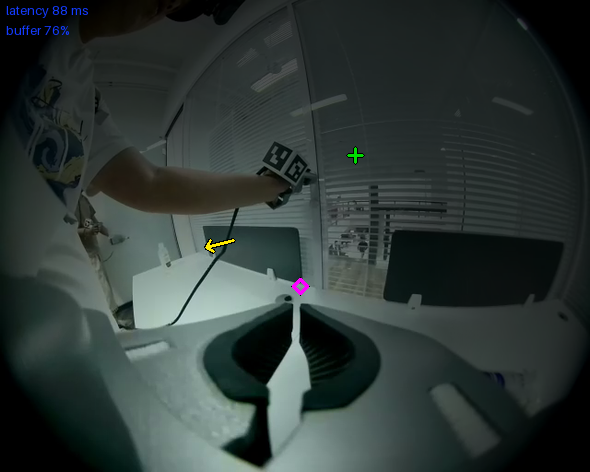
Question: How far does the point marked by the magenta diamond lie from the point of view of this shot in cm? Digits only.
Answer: 57

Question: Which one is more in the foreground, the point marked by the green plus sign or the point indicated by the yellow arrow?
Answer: point marked by the green plus sign

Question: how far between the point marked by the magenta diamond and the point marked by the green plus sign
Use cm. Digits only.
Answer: 53

